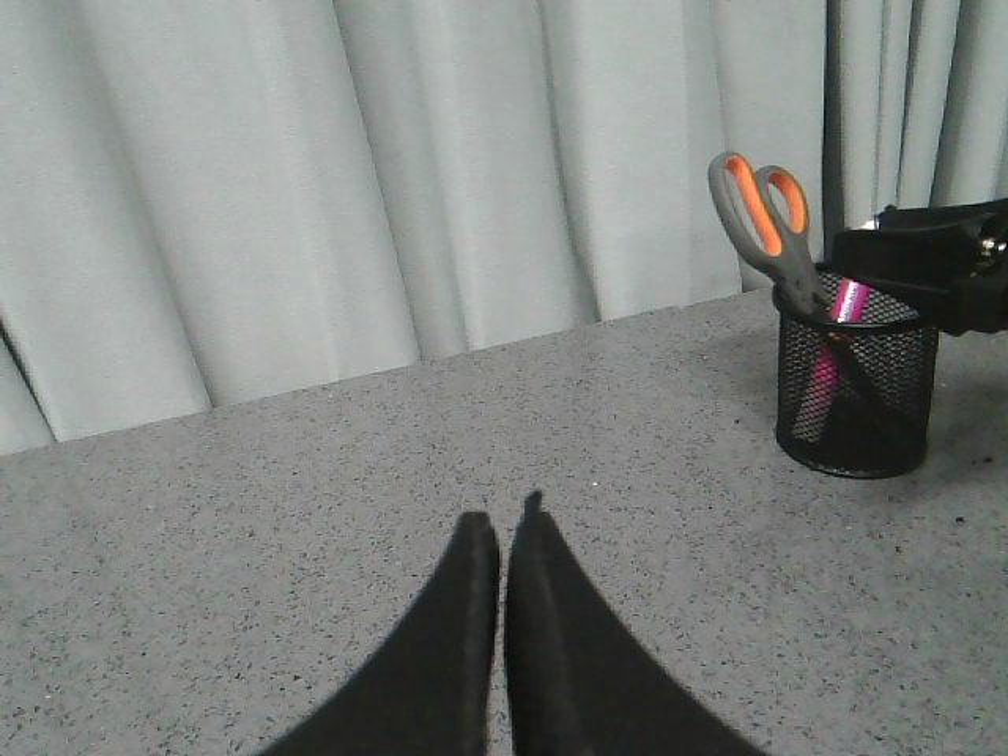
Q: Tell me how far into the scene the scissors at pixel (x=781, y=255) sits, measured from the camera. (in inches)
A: In this image, the depth of the scissors at pixel (x=781, y=255) is roughly 16.4in.
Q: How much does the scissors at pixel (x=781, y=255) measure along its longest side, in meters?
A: The maximum extent of the scissors at pixel (x=781, y=255) is roughly 0.084m.
